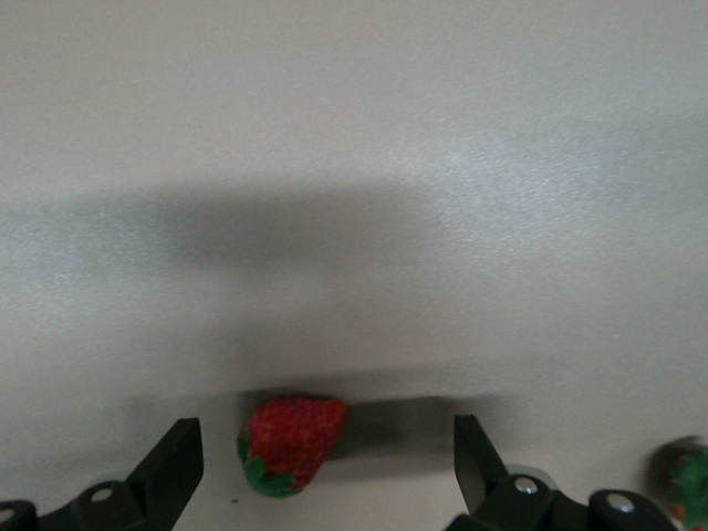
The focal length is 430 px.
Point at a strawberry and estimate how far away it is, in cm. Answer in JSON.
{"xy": [289, 436], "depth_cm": 14.0}
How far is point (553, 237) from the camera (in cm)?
14.8
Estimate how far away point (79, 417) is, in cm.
16.3
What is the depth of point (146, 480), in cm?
11.3
